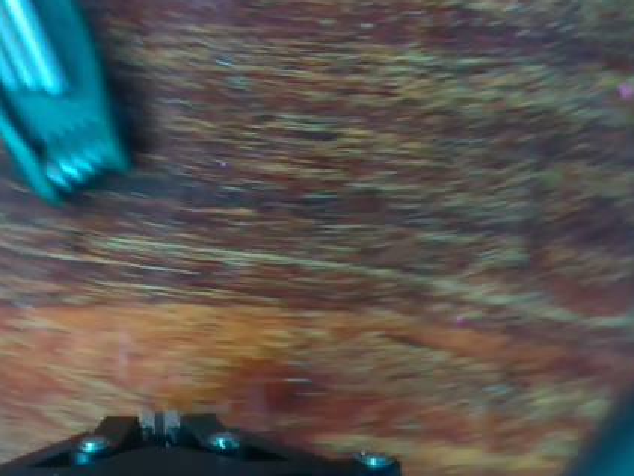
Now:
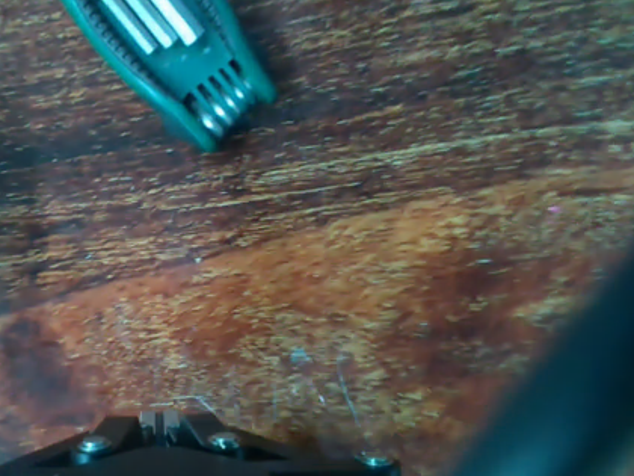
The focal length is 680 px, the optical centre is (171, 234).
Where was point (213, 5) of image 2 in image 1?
[81, 62]
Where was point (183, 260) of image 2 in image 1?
[9, 302]
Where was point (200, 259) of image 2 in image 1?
[27, 305]
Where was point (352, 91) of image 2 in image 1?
[207, 183]
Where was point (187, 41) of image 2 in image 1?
[51, 90]
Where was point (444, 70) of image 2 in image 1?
[296, 188]
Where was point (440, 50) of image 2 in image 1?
[297, 168]
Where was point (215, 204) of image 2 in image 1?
[52, 255]
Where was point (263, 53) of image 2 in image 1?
[126, 122]
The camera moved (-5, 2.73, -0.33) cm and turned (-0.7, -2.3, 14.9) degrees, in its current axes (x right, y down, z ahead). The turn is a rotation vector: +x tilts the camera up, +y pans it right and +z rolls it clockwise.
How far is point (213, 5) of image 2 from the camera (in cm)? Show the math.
In image 1: (81, 62)
Lens distortion: small
Corrected for the turn = (81, 62) rotated by (0.7, 2.3, -14.9) degrees = (66, 80)
Disparity in x = 66 - 213 = -147 px
Pixels from centre = 66 - 171 = -105 px
Depth = (focal length × move right - pixels from centre × move ahead) / disparity = (680 × (-5) - (-105) × (-0.33)) / (-147) = (-3400 - 34.65) / (-147) = -3434.65 / (-147) = 23.4 cm
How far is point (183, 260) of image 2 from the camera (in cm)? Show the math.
In image 1: (9, 302)
Lens distortion: small
Corrected for the turn = (9, 302) rotated by (0.7, 2.3, -14.9) degrees = (59, 329)
Disparity in x = 59 - 183 = -124 px
Pixels from centre = 59 - 171 = -112 px
Depth = (focal length × move right - pixels from centre × move ahead) / disparity = (680 × (-5) - (-112) × (-0.33)) / (-124) = (-3400 - 36.96) / (-124) = -3436.96 / (-124) = 27.7 cm
